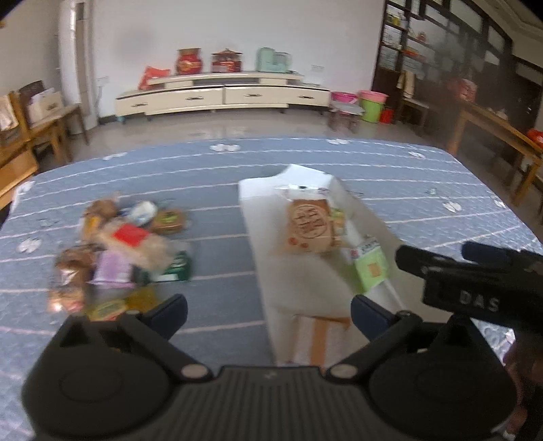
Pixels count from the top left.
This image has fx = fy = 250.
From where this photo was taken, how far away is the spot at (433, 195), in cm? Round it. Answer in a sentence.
The spot at (433, 195) is at a depth of 46 centimeters.
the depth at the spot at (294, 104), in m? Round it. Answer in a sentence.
Along the camera's viewing axis, the spot at (294, 104) is 2.52 meters out.
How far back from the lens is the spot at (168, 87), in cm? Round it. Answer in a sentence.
From where the picture was taken, the spot at (168, 87) is about 206 centimeters away.
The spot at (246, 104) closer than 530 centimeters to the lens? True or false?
true
